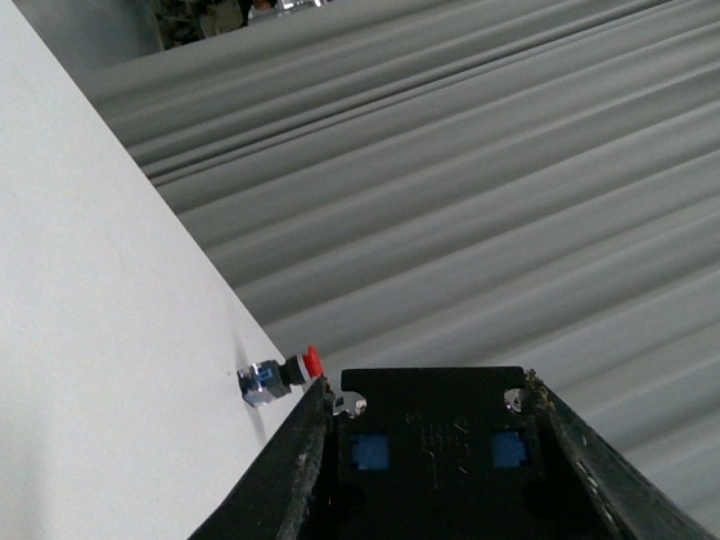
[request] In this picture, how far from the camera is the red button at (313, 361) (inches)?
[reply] 20.2 inches
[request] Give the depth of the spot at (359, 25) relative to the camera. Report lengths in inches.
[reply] 53.3 inches
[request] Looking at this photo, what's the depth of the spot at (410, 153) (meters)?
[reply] 1.288 meters
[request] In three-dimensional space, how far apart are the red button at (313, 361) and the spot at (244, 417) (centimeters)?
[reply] 8.4 centimeters
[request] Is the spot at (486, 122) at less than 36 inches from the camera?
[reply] no
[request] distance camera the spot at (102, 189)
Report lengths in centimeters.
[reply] 37.4 centimeters
